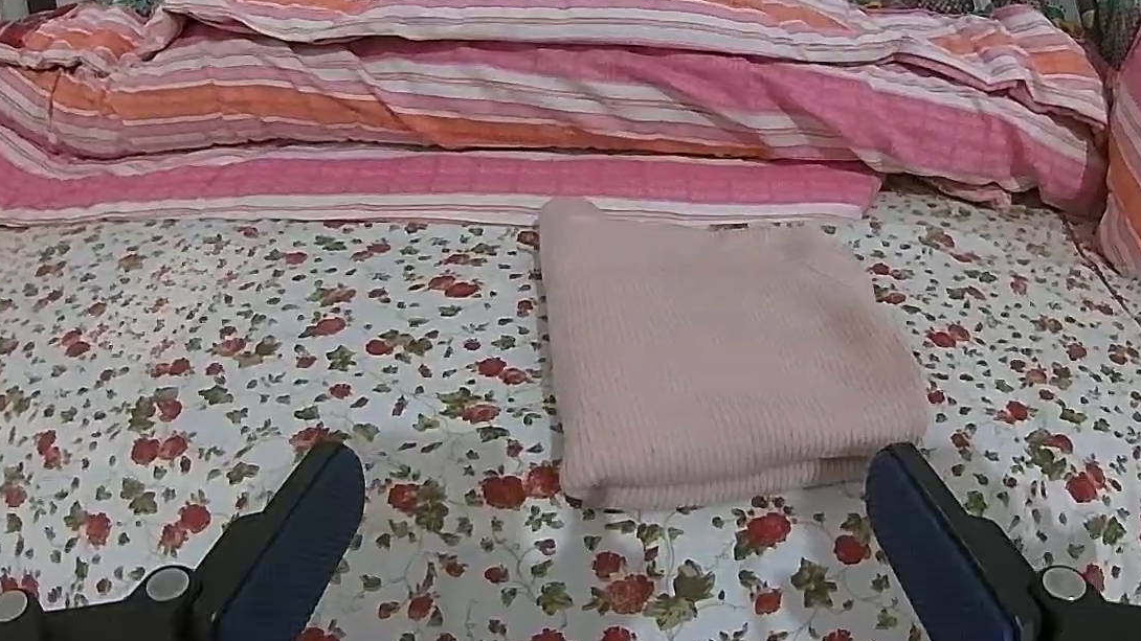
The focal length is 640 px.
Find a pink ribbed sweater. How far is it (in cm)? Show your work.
Location: (732, 362)
Edge pixels: (548, 358), (896, 331)
Size in pixels = √((896 − 548)² + (358 − 331)²) = 349 px
Physical size ≈ 20.1 cm
Depth = focal length × physical size ÷ size in pixels = 640 × 20.1 ÷ 349 = 36.9 cm
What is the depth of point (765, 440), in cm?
29.8
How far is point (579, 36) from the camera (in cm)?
56.0
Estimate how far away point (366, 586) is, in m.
0.260
